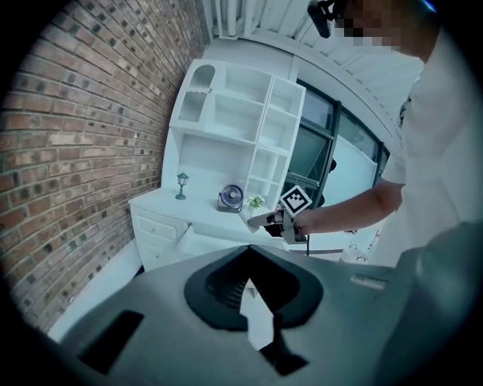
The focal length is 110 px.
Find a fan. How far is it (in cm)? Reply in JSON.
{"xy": [230, 197], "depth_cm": 74.0}
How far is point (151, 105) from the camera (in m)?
0.571
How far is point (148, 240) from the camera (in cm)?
57.6
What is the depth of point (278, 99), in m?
0.937
